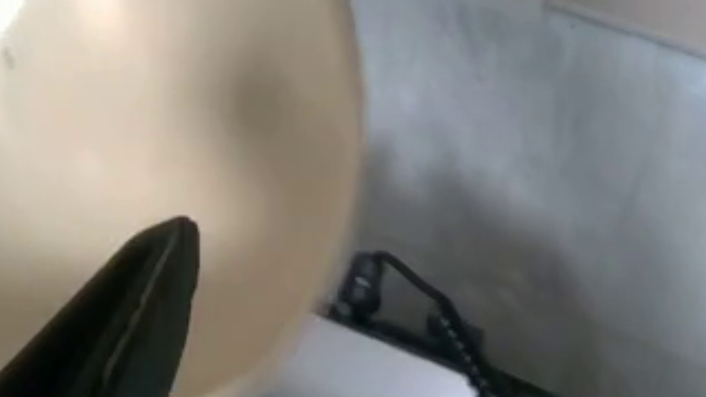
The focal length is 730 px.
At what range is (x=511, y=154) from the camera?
2.316ft

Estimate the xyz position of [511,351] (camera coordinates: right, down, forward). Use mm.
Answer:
(156, 151, 697)

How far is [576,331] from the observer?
678 millimetres

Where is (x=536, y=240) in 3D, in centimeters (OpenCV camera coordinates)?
(17.8, 4.1, 69.4)

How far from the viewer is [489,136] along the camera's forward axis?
0.71 meters

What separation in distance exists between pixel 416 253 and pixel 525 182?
0.13 m

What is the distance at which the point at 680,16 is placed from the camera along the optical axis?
54.5 centimetres

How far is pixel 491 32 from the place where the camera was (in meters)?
0.72

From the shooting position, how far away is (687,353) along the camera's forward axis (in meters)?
0.65

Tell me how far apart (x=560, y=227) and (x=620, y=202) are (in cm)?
6.1

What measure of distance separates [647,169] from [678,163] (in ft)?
0.09

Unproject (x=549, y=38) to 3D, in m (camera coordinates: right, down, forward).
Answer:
(0.190, -0.153, 0.700)

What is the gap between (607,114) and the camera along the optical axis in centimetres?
68.0

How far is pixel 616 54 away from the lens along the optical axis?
68.0cm

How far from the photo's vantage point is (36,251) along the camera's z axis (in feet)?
0.57
